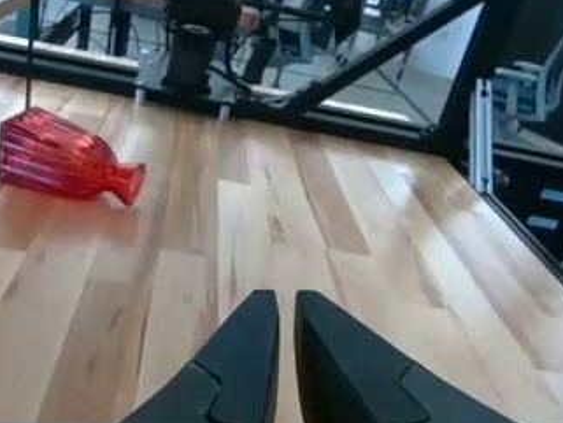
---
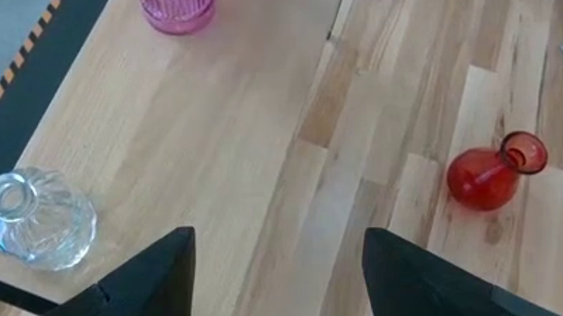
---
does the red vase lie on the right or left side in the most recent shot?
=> Right.
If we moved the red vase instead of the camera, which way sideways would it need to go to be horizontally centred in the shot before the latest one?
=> Right.
